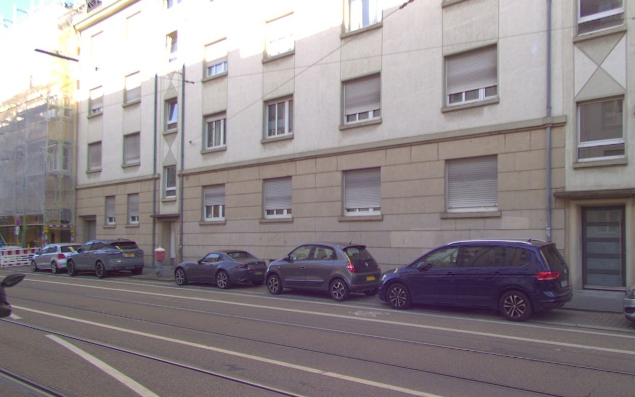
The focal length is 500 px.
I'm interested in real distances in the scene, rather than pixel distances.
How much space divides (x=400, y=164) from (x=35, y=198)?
81.2ft

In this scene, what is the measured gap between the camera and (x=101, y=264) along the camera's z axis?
70.3ft

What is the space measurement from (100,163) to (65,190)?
386 cm

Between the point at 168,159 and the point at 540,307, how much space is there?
66.2 feet

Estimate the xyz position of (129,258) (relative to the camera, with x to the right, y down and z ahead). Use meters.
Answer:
(-8.06, 2.53, 21.89)

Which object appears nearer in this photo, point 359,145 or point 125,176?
point 359,145

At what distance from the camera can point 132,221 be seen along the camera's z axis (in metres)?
28.2

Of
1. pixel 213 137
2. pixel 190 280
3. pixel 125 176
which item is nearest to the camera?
pixel 190 280

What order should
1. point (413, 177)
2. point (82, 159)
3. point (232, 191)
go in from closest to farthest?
point (413, 177), point (232, 191), point (82, 159)

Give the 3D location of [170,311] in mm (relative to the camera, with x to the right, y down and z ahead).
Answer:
(-3150, 2373, 10844)

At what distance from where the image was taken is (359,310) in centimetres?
1151

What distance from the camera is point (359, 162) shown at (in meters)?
17.7

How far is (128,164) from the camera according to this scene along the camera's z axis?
1119 inches

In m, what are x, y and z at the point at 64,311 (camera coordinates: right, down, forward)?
(-5.42, 2.35, 10.89)

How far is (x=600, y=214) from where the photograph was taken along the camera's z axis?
13065 mm

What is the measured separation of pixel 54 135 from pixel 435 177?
87.2 ft

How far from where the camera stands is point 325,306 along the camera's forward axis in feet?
40.3

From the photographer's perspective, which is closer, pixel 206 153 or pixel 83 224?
pixel 206 153

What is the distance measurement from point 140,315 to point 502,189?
10.2 m

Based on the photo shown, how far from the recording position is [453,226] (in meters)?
15.2

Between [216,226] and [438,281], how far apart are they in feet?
44.8

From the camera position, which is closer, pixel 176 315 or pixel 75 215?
pixel 176 315

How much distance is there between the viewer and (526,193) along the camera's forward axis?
13.9 metres
